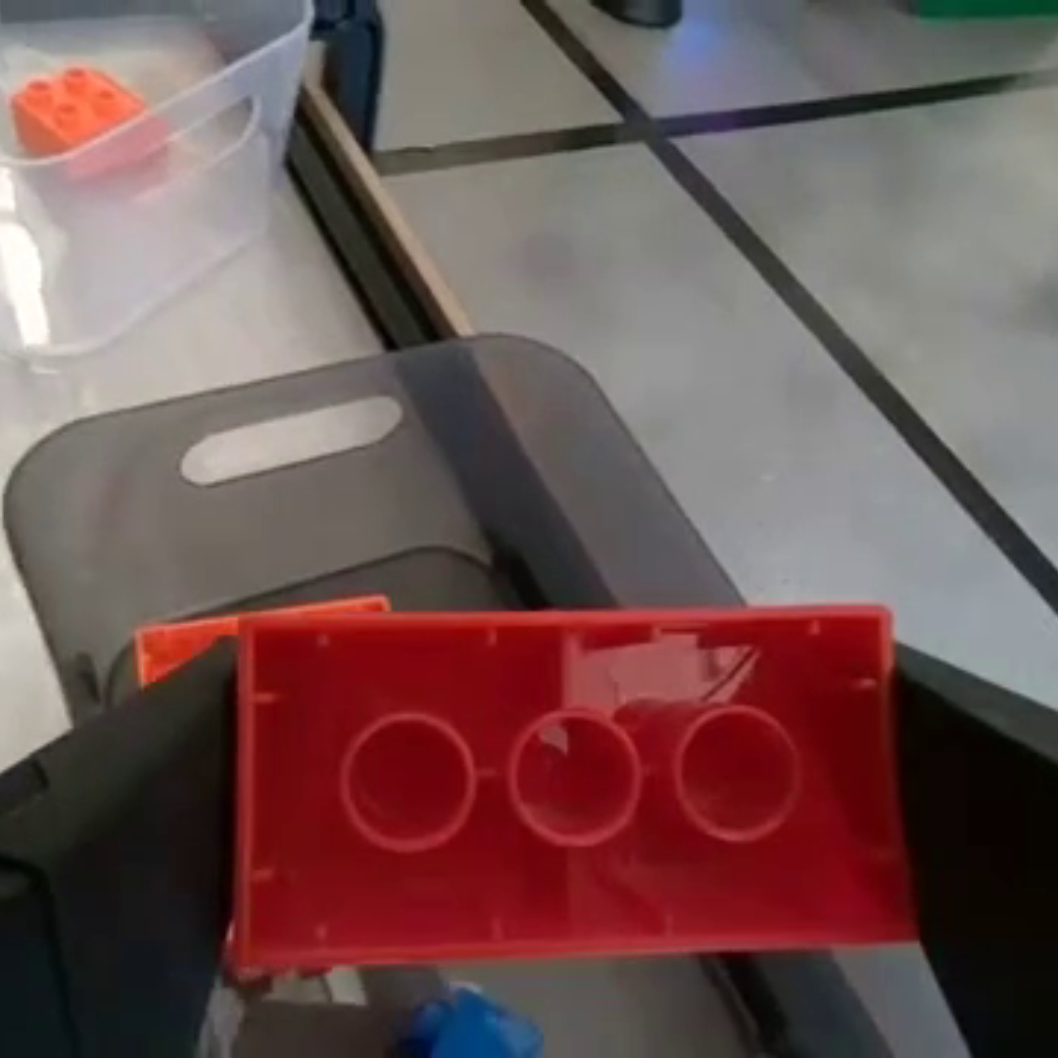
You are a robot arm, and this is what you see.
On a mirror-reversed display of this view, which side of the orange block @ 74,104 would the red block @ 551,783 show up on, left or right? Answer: left
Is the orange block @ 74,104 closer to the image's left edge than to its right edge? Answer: yes
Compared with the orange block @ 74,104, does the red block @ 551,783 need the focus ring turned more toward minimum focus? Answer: yes
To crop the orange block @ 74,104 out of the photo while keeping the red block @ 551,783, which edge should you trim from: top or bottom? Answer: top
